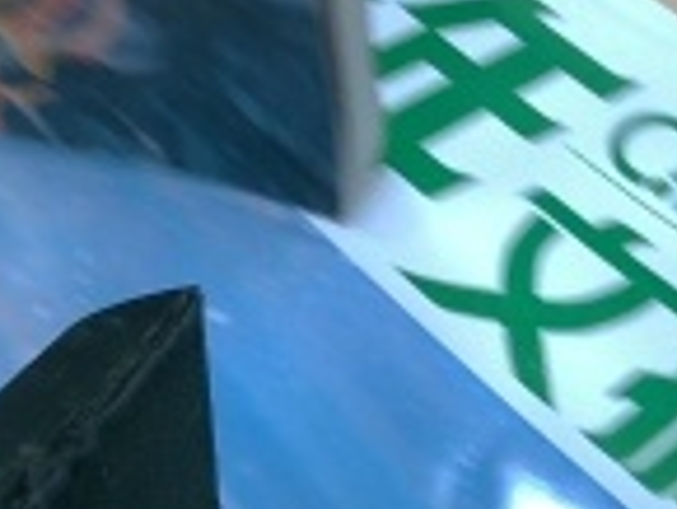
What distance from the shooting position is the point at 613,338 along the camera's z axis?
14.1 centimetres

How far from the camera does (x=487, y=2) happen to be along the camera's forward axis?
0.584 feet

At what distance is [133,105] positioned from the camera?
0.159 metres

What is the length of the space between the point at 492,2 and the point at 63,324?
0.293ft

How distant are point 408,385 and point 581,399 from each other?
0.024 metres

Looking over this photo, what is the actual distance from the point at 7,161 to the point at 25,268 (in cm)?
2.1

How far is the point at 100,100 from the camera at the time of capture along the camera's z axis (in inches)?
6.35

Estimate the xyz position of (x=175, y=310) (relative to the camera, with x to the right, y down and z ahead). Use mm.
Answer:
(-13, 5, 85)

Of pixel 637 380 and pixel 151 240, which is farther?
pixel 151 240

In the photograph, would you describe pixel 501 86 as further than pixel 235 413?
Yes

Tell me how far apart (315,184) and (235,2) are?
0.099 feet

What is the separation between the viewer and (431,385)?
14.2 centimetres

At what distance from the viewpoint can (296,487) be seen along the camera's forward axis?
13.7 cm

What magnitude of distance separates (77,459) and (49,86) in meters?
0.106

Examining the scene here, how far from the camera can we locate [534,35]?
0.568 ft

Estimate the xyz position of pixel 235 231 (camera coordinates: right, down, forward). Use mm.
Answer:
(-15, -3, 159)

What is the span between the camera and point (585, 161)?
158 mm

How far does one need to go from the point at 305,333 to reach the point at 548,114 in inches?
2.13

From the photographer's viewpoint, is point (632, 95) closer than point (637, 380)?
No

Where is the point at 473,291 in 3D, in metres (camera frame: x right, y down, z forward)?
(0.020, 0.006, 0.148)

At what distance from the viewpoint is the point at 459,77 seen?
170 millimetres
